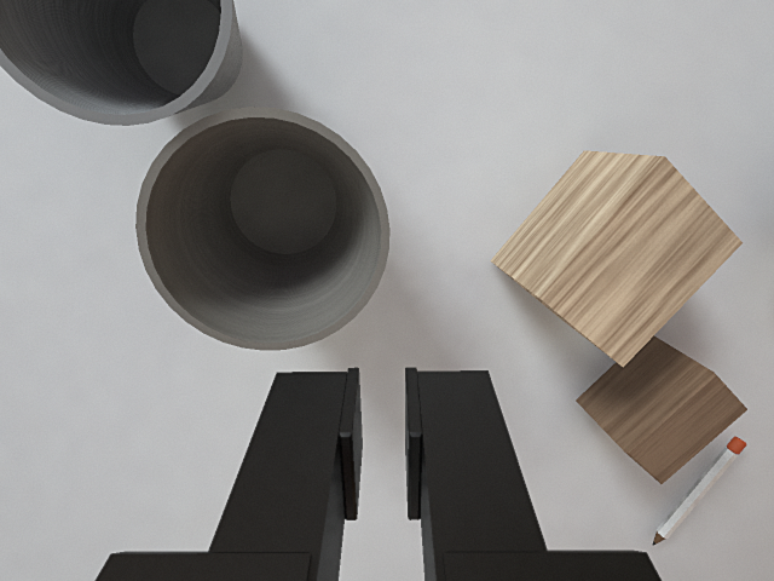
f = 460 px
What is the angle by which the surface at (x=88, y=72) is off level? 83 degrees
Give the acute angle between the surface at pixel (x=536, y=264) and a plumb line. 0 degrees
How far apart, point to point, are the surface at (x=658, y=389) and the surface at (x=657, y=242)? 0.101m
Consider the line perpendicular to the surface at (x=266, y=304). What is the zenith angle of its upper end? 81 degrees
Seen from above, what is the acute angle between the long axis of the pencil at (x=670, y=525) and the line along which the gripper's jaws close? 60 degrees
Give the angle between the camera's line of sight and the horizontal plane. 69 degrees
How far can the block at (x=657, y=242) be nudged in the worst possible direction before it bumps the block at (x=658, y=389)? 0.052m
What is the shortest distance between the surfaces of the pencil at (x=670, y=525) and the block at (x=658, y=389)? 0.082m
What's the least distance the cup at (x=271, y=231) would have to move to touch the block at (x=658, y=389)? 0.179m
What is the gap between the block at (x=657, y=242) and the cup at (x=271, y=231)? 0.077m
